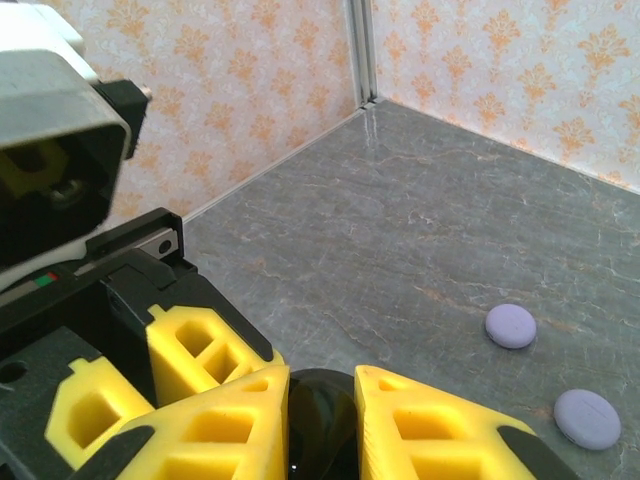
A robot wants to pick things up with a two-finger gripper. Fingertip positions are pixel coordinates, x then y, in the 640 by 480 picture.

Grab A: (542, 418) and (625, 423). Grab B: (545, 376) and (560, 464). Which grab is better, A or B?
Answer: A

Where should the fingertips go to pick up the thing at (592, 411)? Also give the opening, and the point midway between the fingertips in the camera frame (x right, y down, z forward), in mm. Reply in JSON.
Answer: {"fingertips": [[546, 391], [625, 456]], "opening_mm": 71, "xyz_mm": [233, 167, 349]}

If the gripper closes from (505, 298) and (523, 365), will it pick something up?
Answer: Yes

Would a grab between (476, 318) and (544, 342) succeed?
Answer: Yes

